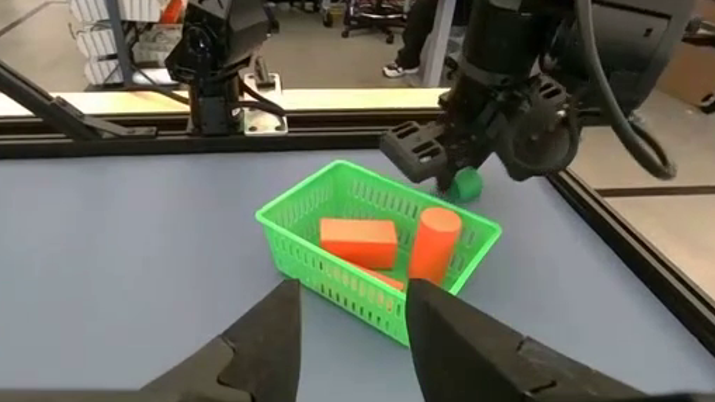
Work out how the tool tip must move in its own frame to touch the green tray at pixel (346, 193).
Right 0.020 m, then down 0.065 m, then forward 0.288 m.

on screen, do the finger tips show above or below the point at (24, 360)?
Above.

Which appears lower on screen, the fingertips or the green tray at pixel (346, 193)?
The fingertips.

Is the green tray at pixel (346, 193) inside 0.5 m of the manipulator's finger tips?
Yes.

